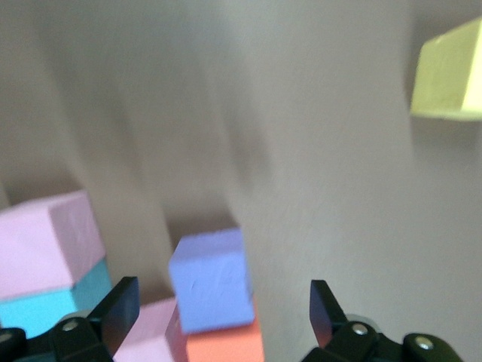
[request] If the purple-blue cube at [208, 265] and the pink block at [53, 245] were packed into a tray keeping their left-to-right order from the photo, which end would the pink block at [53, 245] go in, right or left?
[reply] left
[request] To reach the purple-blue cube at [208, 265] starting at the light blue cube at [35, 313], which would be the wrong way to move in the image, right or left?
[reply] left
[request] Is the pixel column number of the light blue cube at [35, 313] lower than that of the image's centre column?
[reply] yes
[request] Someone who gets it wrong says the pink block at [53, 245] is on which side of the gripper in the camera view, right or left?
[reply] right
